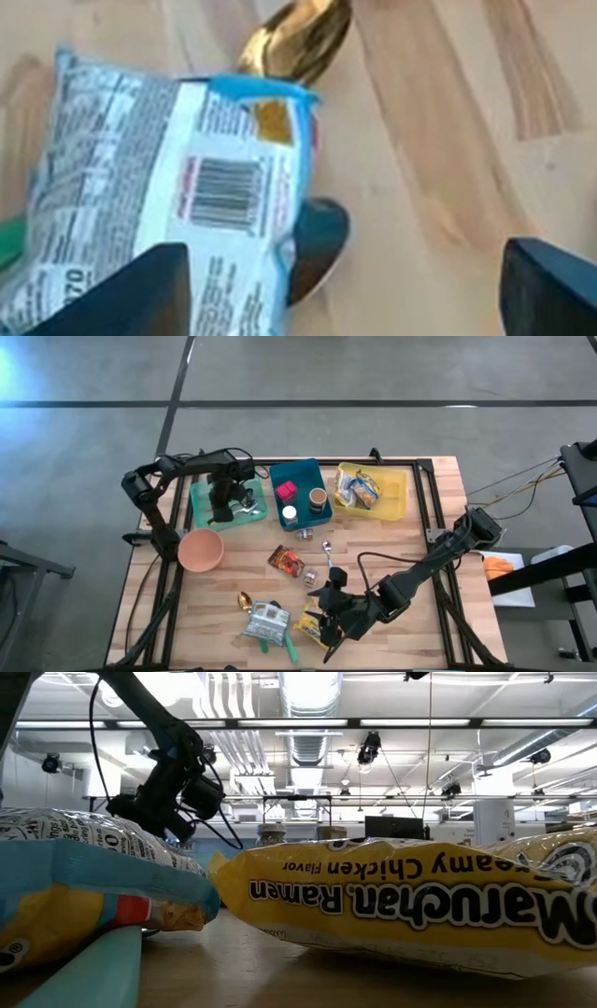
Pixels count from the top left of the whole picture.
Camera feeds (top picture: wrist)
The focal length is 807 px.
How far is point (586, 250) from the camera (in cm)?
31.5
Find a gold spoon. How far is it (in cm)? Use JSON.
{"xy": [297, 32], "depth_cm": 35.5}
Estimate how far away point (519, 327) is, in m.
0.10
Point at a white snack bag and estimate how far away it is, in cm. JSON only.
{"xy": [156, 214], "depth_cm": 26.6}
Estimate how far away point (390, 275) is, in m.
0.31
